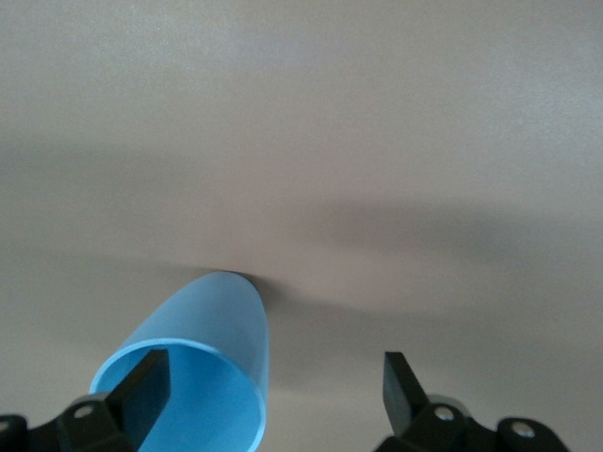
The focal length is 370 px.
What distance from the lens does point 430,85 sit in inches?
8.52

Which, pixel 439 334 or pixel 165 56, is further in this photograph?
pixel 439 334

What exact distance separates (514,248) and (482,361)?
87 mm

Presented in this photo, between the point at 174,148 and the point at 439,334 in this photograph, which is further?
the point at 439,334

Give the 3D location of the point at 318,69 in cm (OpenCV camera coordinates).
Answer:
(0.9, -9.4, 21.6)

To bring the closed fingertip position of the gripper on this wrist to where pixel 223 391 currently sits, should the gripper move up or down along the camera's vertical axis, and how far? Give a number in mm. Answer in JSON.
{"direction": "down", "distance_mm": 37}

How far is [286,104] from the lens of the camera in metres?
0.221

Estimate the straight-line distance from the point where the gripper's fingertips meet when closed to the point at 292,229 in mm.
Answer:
97

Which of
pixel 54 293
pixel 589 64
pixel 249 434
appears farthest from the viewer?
pixel 54 293

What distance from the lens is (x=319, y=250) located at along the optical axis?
245mm

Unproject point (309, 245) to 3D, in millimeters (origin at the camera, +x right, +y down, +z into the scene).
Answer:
(4, 12, 244)

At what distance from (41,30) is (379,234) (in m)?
0.239

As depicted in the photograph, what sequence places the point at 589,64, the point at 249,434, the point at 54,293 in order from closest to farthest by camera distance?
the point at 249,434 → the point at 589,64 → the point at 54,293

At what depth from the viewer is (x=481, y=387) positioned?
0.884ft

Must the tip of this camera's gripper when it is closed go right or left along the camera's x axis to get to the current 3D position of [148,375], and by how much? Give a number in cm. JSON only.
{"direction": "left", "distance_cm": 4.5}

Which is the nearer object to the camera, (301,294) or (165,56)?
(165,56)

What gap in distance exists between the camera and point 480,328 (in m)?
0.257

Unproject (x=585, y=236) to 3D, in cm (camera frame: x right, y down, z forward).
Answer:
(18.5, 0.6, 23.8)

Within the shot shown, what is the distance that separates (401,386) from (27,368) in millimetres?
294

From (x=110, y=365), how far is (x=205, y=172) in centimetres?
12.5

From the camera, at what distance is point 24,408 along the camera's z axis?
0.285 m

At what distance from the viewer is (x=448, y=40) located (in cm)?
21.0

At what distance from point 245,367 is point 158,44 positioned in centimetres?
18.9

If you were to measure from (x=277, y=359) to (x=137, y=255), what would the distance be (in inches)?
4.88

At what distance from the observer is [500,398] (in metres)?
0.272

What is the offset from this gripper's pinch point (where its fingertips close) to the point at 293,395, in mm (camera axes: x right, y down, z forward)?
(3, 67, 111)

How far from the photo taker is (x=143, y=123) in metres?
0.226
